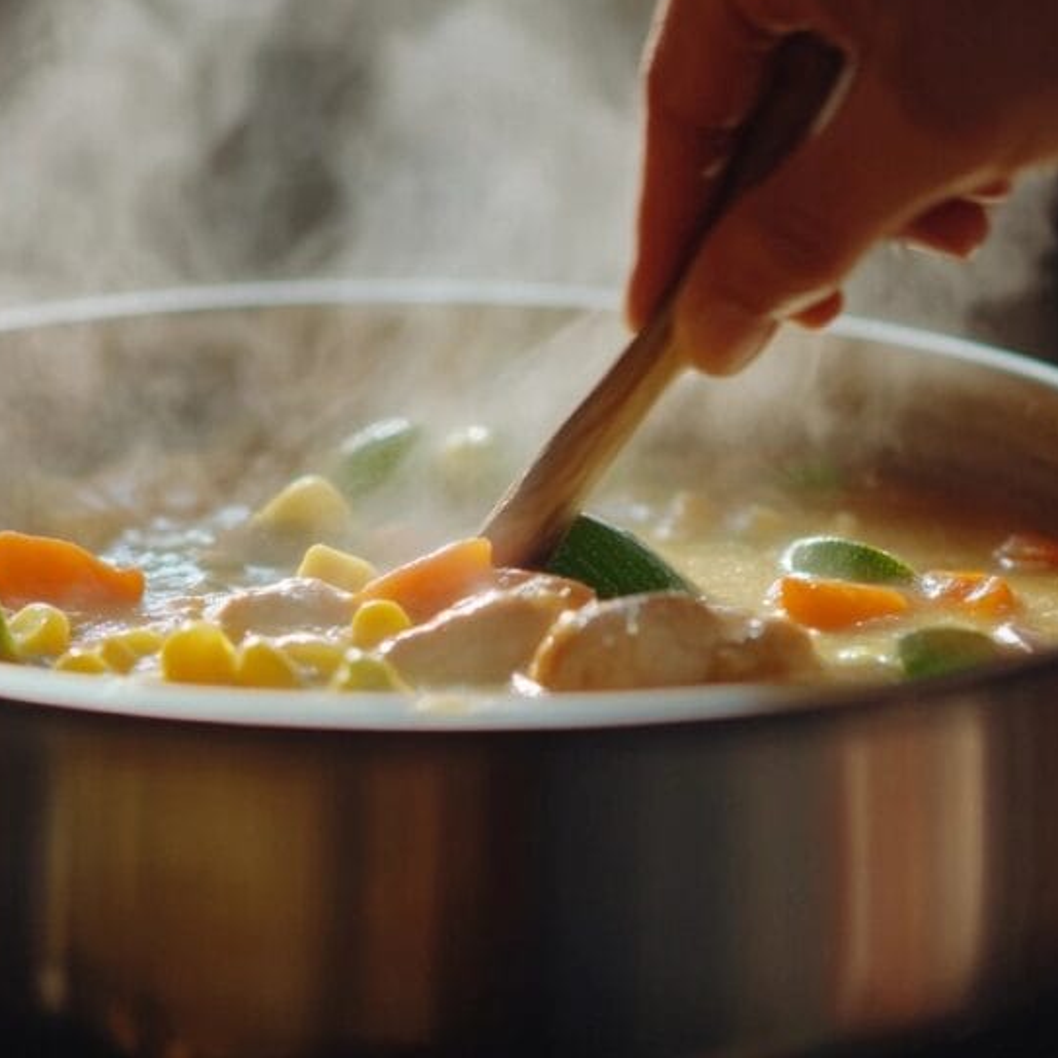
Say the depth of the wooden spoon located at x=657, y=338.
[A] 67.7cm
[B] 127.8cm
Answer: A
How much length does the chicken piece located at x=667, y=645 have?
[A] 2.6cm
[B] 4.7cm
[C] 0.8cm
[D] 1.4cm
Answer: B
If I'm looking through this camera, how far away is the carrot slice located at x=51, y=573?
[A] 42.7cm
[B] 125.3cm
[C] 73.2cm
Answer: C
Pick the farther one: the pot rim located at x=377, y=710 or the chicken piece located at x=667, y=645.
[A] the chicken piece
[B] the pot rim
Answer: A
What distance separates the zucchini slice located at x=612, y=560 from the camera?
[A] 124.4cm
[B] 70.4cm
[C] 39.8cm
Answer: B
